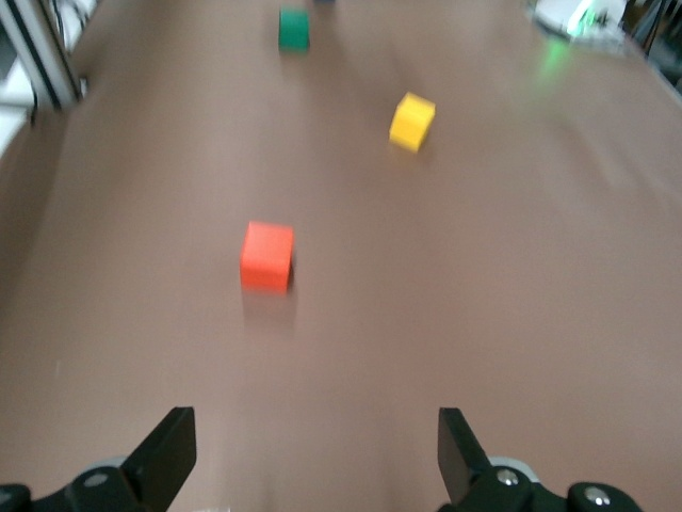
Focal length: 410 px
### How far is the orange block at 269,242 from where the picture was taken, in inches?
17.0 in

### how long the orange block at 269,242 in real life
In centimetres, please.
7.3 cm

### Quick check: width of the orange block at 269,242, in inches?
2.0 in

